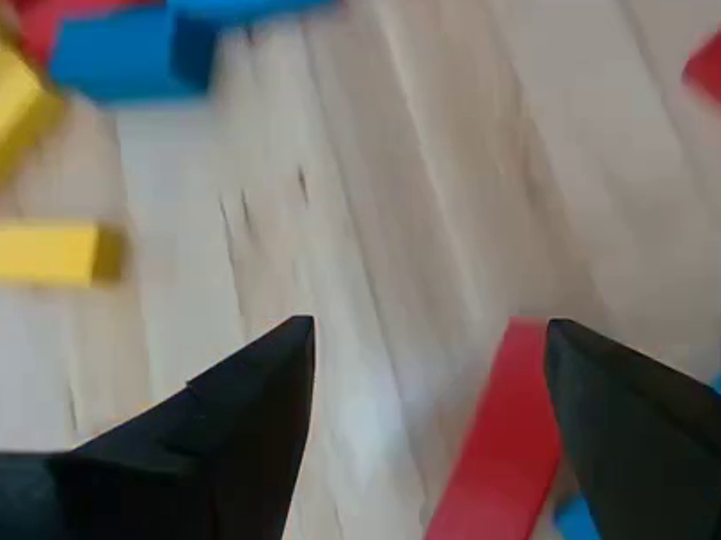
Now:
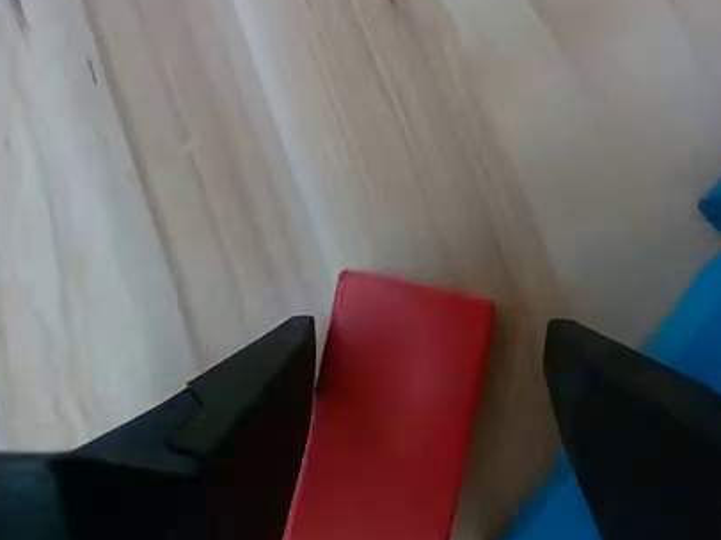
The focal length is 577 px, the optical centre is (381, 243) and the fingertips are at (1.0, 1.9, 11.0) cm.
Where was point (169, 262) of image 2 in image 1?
[387, 341]
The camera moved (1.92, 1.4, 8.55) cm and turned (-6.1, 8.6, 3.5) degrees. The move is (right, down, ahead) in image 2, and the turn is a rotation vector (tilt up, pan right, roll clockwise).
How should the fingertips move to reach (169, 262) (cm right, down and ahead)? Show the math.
Same point in image 1: (387, 341)
Lens distortion: small
With the camera's turn undone = (387, 341) rotated by (6.1, -8.6, -3.5) degrees = (304, 281)
Disparity in x = 304 - 169 = 135 px
Pixels from centre = 304 - 381 = -77 px
Depth = (focal length * move right - pixels from centre * move ahead) / disparity = (577 * 1.92 - (-77) * 8.55) / 135 = (1107.84 - (-658.35)) / 135 = 1766.19 / 135 = 13.1 cm
Right of the camera = (x - centre x) * depth / focal length = (169 - 381) * 13.1 / 577 = -4.8 cm
Down from the camera = (y - centre y) * depth / focal length = (262 - 243) * 13.1 / 577 = 0.4 cm
From the fingertips = (right, down, depth) - fingertips = (-4.8, 0.4, 13.1) - (1.0, 1.9, 11.0) = (-5.8, -1.5, 2.1) cm
Would closing now pinch that exact spot? no
